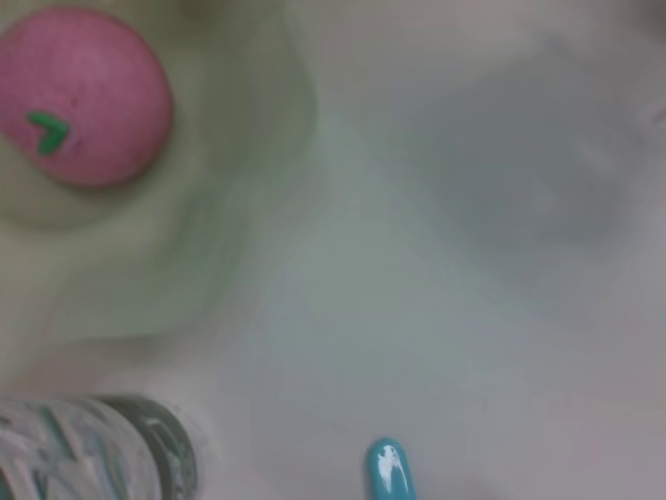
1. Need the closer of point (x=118, y=132) and point (x=556, y=34) to the camera.
point (x=118, y=132)
2. Estimate the camera's range to point (x=480, y=160). I need it in cm. No need to be exact. Don't use digits.
twenty-eight centimetres
3. Estimate the real-world distance between point (x=54, y=313) and point (x=385, y=57). I need it in cm. No need to be exact. Don't use digits.
eighteen centimetres
